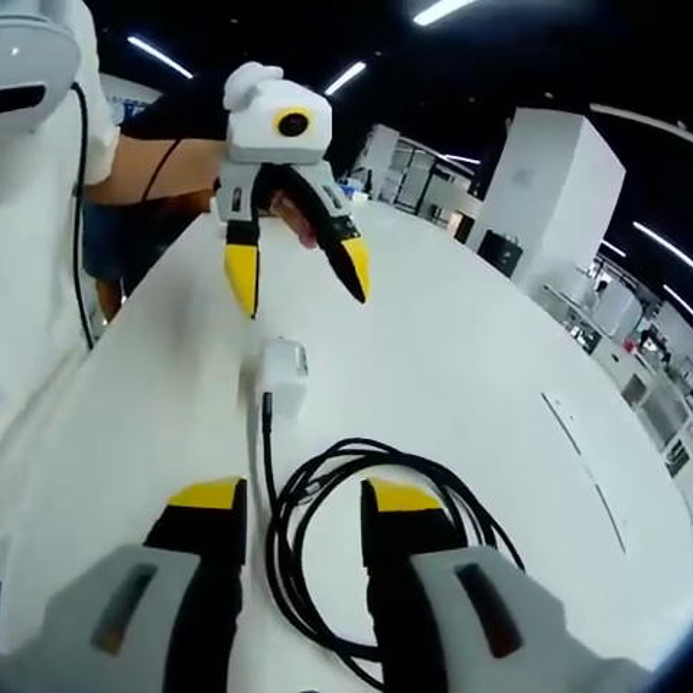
- How much is the width of the white charger adapter, in metres?
- roughly 0.033 meters
- What is the longest measurement of the white charger adapter, in metres?
- I'd put the white charger adapter at 0.059 meters.
- What distance is the white charger adapter from the camera at, in metres?
- Looks like 0.221 meters.
